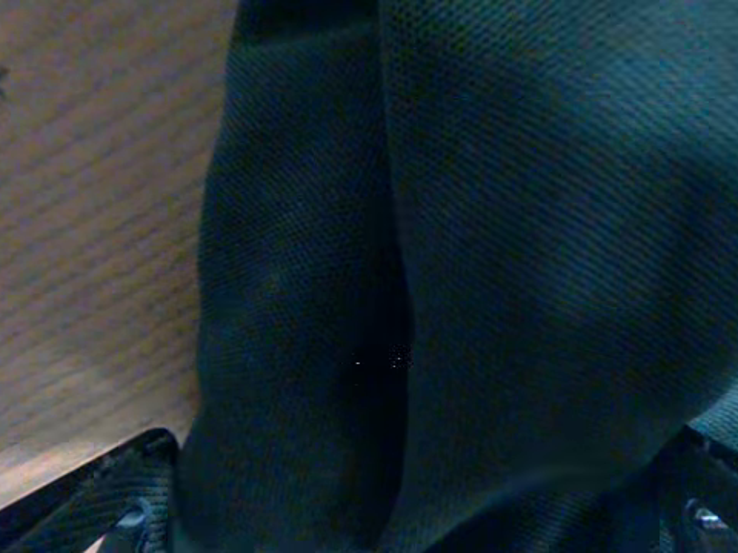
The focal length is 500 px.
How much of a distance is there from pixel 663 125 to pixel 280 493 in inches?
3.19

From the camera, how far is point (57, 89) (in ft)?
0.301

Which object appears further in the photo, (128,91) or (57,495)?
(128,91)

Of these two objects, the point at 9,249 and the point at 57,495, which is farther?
the point at 9,249

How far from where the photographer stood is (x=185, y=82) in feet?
0.302

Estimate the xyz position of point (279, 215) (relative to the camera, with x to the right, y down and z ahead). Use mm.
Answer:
(-14, -10, 81)

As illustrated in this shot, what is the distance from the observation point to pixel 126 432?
10.9 centimetres

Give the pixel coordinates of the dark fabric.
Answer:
(568, 231)

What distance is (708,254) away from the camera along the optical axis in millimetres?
67

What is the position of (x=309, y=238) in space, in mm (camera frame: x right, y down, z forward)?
(-9, -6, 79)

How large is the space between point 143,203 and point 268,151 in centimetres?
3.1

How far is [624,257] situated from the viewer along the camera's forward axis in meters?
0.068

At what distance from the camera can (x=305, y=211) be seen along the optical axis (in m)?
0.079

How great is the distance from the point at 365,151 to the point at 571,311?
0.128 feet

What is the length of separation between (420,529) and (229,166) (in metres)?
0.066

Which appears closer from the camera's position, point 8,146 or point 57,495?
point 57,495

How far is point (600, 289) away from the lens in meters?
0.069

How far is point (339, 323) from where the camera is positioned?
8.1 cm
